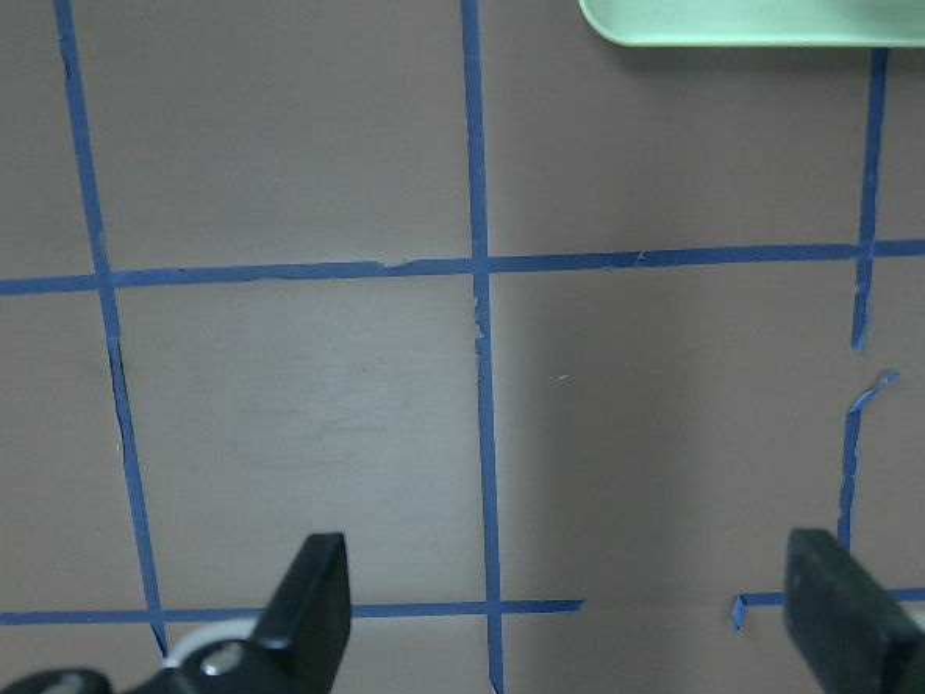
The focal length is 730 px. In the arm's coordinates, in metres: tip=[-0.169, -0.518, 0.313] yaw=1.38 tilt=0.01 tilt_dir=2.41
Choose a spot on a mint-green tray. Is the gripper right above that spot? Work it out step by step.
Mint-green tray: pixel (627, 22)
Going straight down, the gripper lands at: (538, 338)
Offset right in the image ≈ 0.054 m
Offset up in the image ≈ 0.185 m
Image right, in the arm's axes = (cos(yaw), sin(yaw)) = (cos(1.38), sin(1.38)) = (0.190, 0.982)
Image up, in the arm's axes = (-sin(yaw), cos(yaw)) = (-0.982, 0.190)
Move = offset right · image right + offset up · image up = 0.054 · (0.190, 0.982) + 0.185 · (-0.982, 0.190) = (-0.171, 0.088) m
Target = tip + move = (-0.169, -0.518) + (-0.171, 0.088) = (-0.340, -0.430) m
Length of the move = √((-0.171)² + 0.088²) = 0.192 m
Lined up (within 0.02 m)? 0.192 ≥ 0.02, so no
